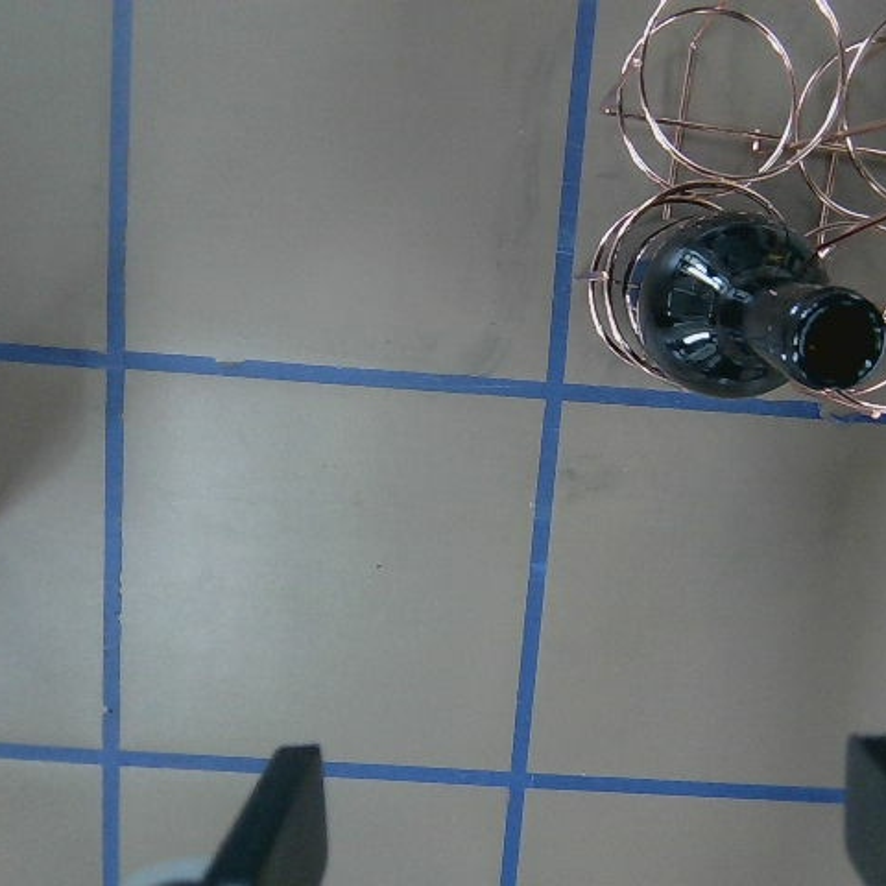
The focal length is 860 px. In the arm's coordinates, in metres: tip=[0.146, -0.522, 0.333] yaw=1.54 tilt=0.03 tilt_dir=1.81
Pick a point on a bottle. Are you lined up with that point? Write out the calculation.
Bottle: at (739, 312)
Going straight down, the gripper lands at: (519, 484)
Error right in the image ≈ 0.069 m
Error up in the image ≈ 0.087 m
Image right, in the arm's axes = (cos(yaw), sin(yaw)) = (cos(1.54), sin(1.54)) = (0.031, 1.000)
Image up, in the arm's axes = (-sin(yaw), cos(yaw)) = (-1.000, 0.031)
Move = error right × image right + error up × image up = 0.069 × (0.031, 1.000) + 0.087 × (-1.000, 0.031) = (-0.085, 0.072) m
Goal = tip + move = (0.146, -0.522) + (-0.085, 0.072) = (0.061, -0.450) m
Length of the move = √((-0.085)² + 0.072²) = 0.111 m
Lined up (within 0.02 m)? 0.111 ≥ 0.02, so no
